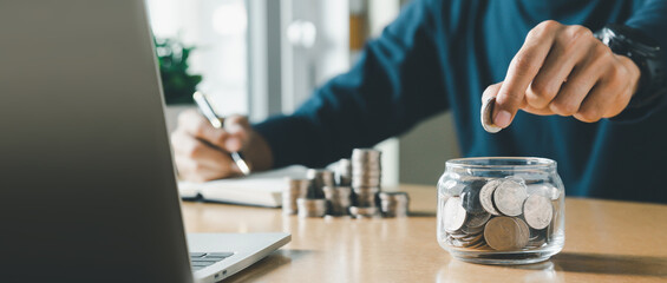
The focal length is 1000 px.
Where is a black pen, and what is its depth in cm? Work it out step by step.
Pixel: (217, 125)
Opposite edges: (196, 92), (248, 173)
Apparent span = sqrt((248 - 196)^2 + (173 - 92)^2) = 96 px
True span ≈ 10.7 cm
Distance from the camera = focal length * true span / apparent span = 1000 * 10.7 / 96 = 111.5 cm
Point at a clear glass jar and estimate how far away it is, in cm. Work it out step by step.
Pixel: (501, 210)
Opposite edges: (438, 206), (564, 214)
Apparent span = sqrt((564 - 438)^2 + (214 - 206)^2) = 126 px
True span ≈ 8.7 cm
Distance from the camera = focal length * true span / apparent span = 1000 * 8.7 / 126 = 69.0 cm
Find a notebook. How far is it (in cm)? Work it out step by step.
Pixel: (243, 188)
Opposite edges: (181, 195), (305, 177)
Apparent span = sqrt((305 - 181)^2 + (195 - 177)^2) = 125 px
True span ≈ 12.2 cm
Distance from the camera = focal length * true span / apparent span = 1000 * 12.2 / 125 = 97.6 cm
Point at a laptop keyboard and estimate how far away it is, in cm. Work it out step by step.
Pixel: (207, 258)
Opposite edges: (190, 262), (233, 254)
Apparent span = sqrt((233 - 190)^2 + (262 - 254)^2) = 44 px
True span ≈ 2.9 cm
Distance from the camera = focal length * true span / apparent span = 1000 * 2.9 / 44 = 65.9 cm
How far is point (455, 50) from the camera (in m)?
1.283
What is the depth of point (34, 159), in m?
0.529
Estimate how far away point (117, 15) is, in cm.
53.1
